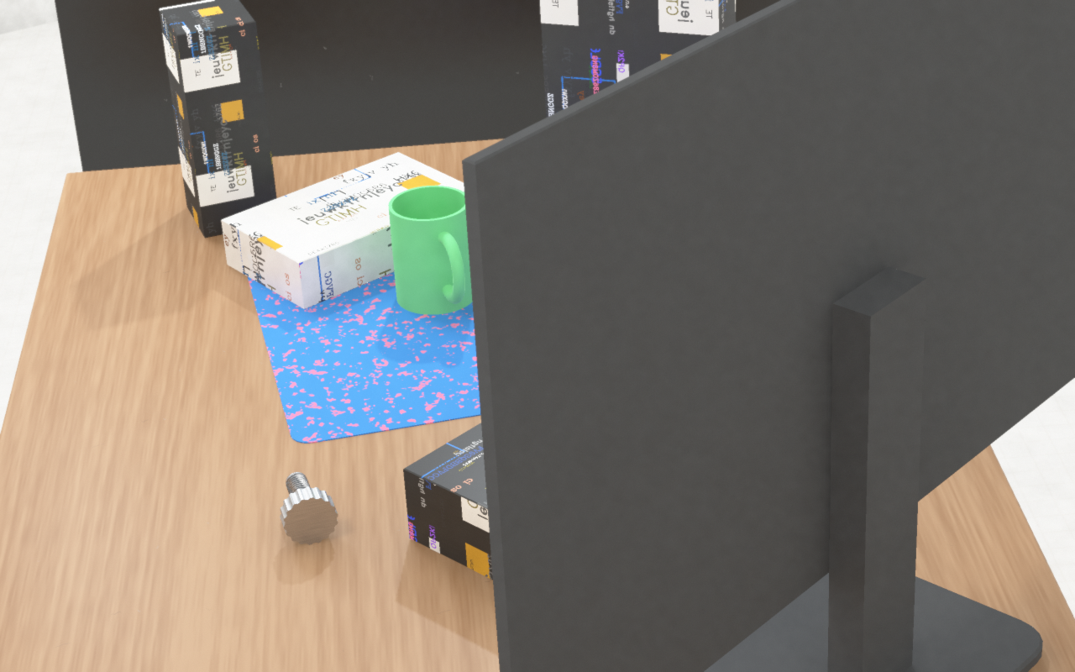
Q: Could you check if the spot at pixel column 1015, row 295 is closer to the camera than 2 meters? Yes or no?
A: yes
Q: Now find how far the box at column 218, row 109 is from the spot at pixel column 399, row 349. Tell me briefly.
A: Straight line: 0.30 meters.
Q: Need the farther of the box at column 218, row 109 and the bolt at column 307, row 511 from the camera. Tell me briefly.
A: Probably the box.
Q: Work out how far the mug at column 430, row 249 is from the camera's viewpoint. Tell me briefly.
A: Close to 1.81 meters.
